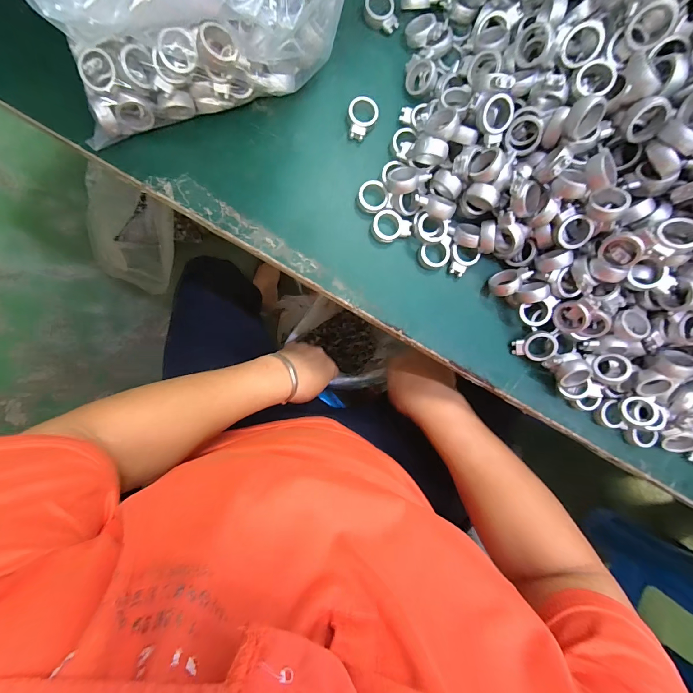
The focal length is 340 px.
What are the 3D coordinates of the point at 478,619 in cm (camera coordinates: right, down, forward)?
(6.9, 14.4, 18.1)

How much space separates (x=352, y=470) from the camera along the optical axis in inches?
10.71

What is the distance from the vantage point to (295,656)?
12.0 cm

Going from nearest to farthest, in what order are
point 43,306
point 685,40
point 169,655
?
point 169,655
point 685,40
point 43,306

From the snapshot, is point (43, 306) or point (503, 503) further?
point (43, 306)

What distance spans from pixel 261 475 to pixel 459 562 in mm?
134

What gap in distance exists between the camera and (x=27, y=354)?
93.2 centimetres

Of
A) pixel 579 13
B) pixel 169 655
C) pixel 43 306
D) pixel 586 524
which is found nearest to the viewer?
pixel 169 655

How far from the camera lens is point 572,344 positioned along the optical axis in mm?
314

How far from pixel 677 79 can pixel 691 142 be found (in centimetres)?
4.3

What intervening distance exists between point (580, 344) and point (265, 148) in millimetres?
320

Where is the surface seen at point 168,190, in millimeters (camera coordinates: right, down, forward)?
(-146, -127, 269)

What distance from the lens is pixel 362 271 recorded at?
295 mm

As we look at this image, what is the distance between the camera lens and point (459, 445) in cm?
33.2

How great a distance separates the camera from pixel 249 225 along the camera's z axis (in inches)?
11.02

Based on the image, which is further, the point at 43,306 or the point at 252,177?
the point at 43,306

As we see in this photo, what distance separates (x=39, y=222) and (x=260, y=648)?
3.967 feet

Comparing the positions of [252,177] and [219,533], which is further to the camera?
[252,177]

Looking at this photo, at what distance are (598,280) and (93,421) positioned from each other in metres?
0.399

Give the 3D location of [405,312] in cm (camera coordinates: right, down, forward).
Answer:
(5.1, -3.0, 30.1)

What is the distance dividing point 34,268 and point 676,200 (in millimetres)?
1298

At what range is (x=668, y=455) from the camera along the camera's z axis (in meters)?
0.327

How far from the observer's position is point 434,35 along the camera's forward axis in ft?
0.948
